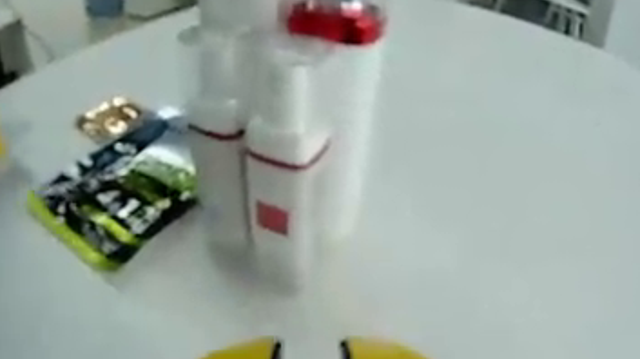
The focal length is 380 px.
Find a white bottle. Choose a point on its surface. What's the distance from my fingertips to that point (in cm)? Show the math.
Where the fingertips would meet: pixel (344, 327), depth ≈ 12.8 cm
White bottle: pixel (287, 147), depth ≈ 13.7 cm
Forward = object depth - fingertip depth = 13.7 - 12.8 = 0.9 cm
Right of the fingertips ≈ -2.0 cm
Down from the fingertips ≈ -6.4 cm
Distance = sqrt(forward^2 + right^2 + down^2) = sqrt(0.9^2 + (-2.0)^2 + (-6.4)^2) = 6.8 cm
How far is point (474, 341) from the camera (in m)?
0.167
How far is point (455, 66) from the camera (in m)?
0.472
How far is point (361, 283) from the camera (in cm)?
19.7
